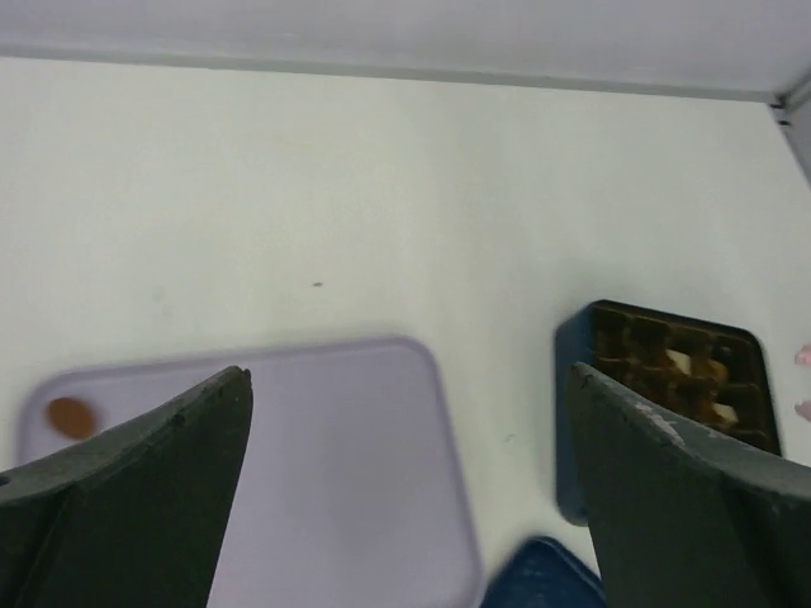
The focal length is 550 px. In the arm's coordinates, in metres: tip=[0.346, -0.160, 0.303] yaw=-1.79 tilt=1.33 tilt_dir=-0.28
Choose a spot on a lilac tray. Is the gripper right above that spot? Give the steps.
Lilac tray: pixel (312, 443)
Going straight down, the gripper lands at: (314, 494)
Offset right in the image ≈ -0.004 m
Offset up in the image ≈ 0.037 m
Image right, in the arm's axes = (cos(yaw), sin(yaw)) = (cos(-1.79), sin(-1.79)) = (-0.217, -0.976)
Image up, in the arm's axes = (-sin(yaw), cos(yaw)) = (0.976, -0.217)
Move = offset right · image right + offset up · image up = -0.004 · (-0.217, -0.976) + 0.037 · (0.976, -0.217) = (0.037, -0.004) m
Goal = tip + move = (0.346, -0.160) + (0.037, -0.004) = (0.383, -0.164) m
Distance to move = √(0.037² + (-0.004)²) = 0.037 m
Lined up (within 0.02 m)? 0.037 ≥ 0.02, so no
